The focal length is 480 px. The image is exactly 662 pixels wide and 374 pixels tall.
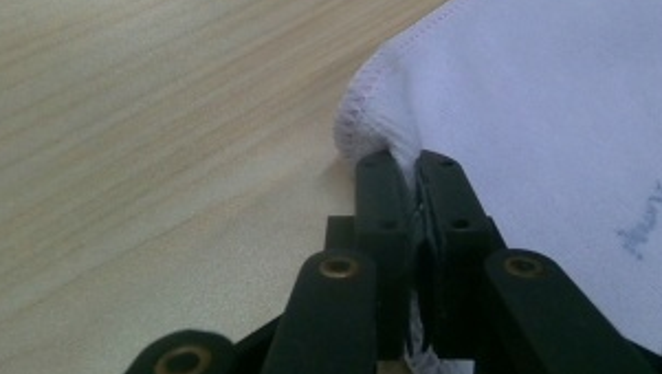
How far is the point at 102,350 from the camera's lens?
102 mm

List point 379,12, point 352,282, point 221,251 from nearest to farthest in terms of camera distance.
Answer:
point 352,282 → point 221,251 → point 379,12

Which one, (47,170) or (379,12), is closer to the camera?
(47,170)

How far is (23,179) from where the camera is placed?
11.4 centimetres

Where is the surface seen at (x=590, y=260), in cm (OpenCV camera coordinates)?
(6.6, 1.9, 11.8)

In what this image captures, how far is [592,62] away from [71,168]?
16.5cm

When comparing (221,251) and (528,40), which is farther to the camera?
(528,40)

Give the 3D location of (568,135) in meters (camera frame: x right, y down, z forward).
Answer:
(0.073, -0.016, 0.142)

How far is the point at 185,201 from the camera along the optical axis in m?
0.12

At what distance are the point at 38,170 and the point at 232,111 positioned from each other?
0.05 meters

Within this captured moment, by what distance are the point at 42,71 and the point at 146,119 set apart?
30mm

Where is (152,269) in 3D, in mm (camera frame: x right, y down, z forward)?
(-40, 18, 110)

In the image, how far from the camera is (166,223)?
11.5cm

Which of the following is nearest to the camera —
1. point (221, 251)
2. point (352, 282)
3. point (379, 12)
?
point (352, 282)

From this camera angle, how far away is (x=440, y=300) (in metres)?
0.08

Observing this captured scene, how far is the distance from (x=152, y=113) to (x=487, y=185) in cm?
9.0

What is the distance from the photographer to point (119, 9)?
0.455 feet

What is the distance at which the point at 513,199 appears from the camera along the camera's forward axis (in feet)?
0.41

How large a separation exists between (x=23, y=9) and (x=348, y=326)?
5.22 inches

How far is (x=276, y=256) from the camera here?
116 mm

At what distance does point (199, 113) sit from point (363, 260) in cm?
7.5

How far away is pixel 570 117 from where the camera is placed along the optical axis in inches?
5.79

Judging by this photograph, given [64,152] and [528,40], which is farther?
[528,40]
